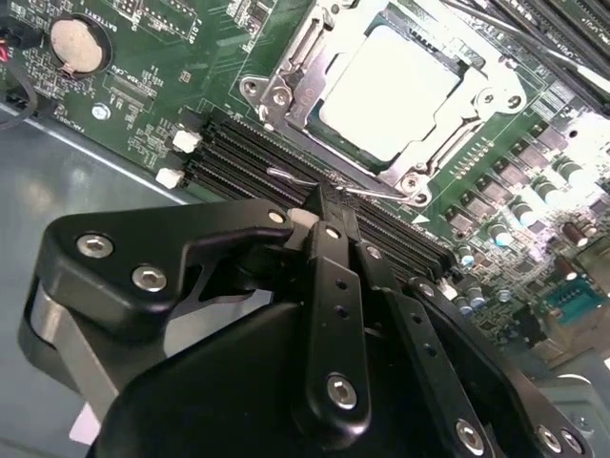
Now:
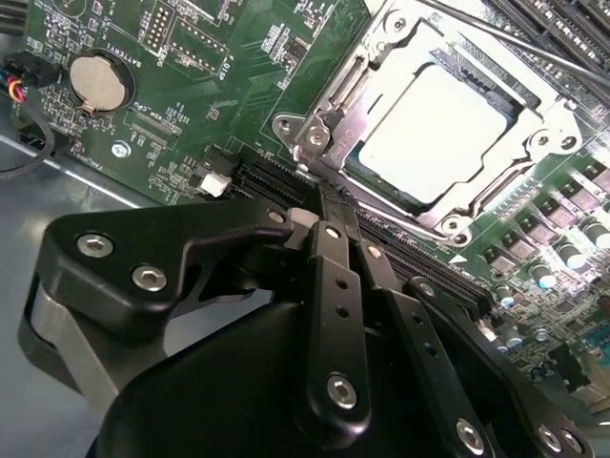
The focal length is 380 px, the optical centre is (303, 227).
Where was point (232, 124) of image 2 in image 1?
[202, 87]
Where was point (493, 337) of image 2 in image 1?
[453, 293]
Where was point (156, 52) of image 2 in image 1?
[130, 16]
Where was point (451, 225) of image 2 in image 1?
[410, 183]
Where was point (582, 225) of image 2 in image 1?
[534, 184]
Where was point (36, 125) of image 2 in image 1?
[21, 87]
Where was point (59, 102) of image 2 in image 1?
[42, 66]
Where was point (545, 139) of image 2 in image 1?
[491, 97]
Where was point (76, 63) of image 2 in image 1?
[56, 26]
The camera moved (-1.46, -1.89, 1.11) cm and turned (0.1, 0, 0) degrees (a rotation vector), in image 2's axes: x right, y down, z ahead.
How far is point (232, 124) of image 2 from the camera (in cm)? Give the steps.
Same point in image 1: (202, 87)
Lens distortion: small
Corrected for the turn = (202, 87) rotated by (-0.1, 0, 0) degrees = (202, 88)
Shift in y = 88 - 124 = -36 px
Pixels from centre = 88 - 227 = -139 px
Depth = (focal length * move down - pixels from centre * move ahead) / shift = (380 * (-1.89) - (-139) * 1.11) / (-36) = (-718.2 - (-154.29)) / (-36) = -563.91 / (-36) = 15.7 cm
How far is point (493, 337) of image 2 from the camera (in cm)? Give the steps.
Same point in image 1: (453, 293)
Lens distortion: small
Corrected for the turn = (453, 293) rotated by (-0.1, 0, 0) degrees = (453, 294)
Shift in y = 294 - 337 = -43 px
Pixels from centre = 294 - 227 = 67 px
Depth = (focal length * move down - pixels from centre * move ahead) / shift = (380 * (-1.89) - 67 * 1.11) / (-43) = (-718.2 - 74.37) / (-43) = -792.57 / (-43) = 18.4 cm
